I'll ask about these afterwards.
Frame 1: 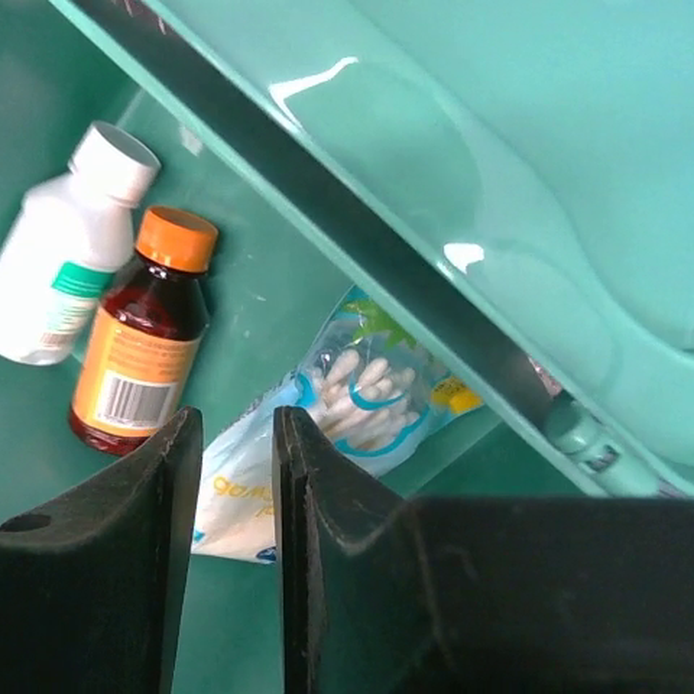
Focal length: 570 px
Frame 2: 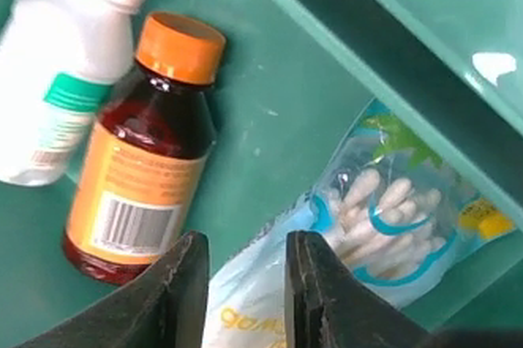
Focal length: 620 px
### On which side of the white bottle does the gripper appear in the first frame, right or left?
Right.

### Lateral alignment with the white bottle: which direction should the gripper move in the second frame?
Left.

